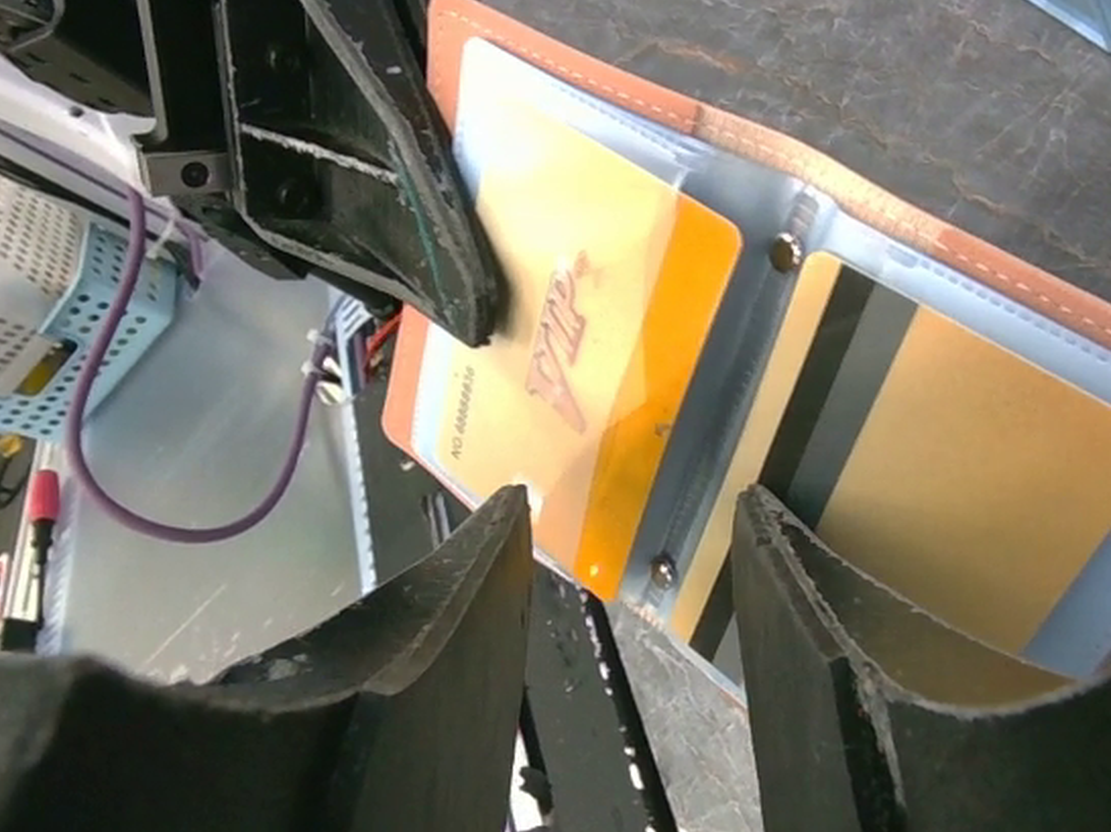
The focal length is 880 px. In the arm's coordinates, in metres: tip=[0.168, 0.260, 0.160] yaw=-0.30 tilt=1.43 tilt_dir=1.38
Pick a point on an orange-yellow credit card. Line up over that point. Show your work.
Orange-yellow credit card: at (542, 409)
Spot straight below the gripper: (659, 513)
Offset right in the picture ~ -0.018 m
Offset up in the picture ~ 0.022 m
Picture right, in the arm's axes = (cos(yaw), sin(yaw)) = (cos(-0.30), sin(-0.30)) = (0.955, -0.296)
Picture up, in the arm's axes = (-sin(yaw), cos(yaw)) = (0.296, 0.955)
Move = offset right * picture right + offset up * picture up = -0.018 * (0.955, -0.296) + 0.022 * (0.296, 0.955) = (-0.011, 0.026) m
Target = tip + move = (0.168, 0.260) + (-0.011, 0.026) = (0.157, 0.286) m
Length of the move = sqrt((-0.011)**2 + 0.026**2) = 0.028 m
Lined up to begin with (within 0.02 m)? 0.028 >= 0.02, so no
